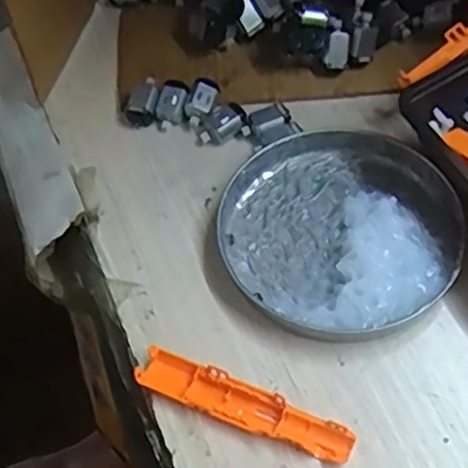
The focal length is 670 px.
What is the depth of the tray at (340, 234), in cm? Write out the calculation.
Endpoints: (215, 234), (465, 234)
Physical size ≈ 15.2 cm
Size in the image = 465 − 215 = 250 px
Distance = focal length × physical size / size in the image = 670 × 15.2 / 250 = 40.7 cm
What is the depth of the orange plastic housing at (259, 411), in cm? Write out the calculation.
Endpoints: (146, 362), (352, 452)
Physical size ≈ 12.1 cm
Size in the image = √((352 − 146)² + (452 − 362)²) = 225 px
Distance = focal length × physical size / size in the image = 670 × 12.1 / 225 = 36.0 cm
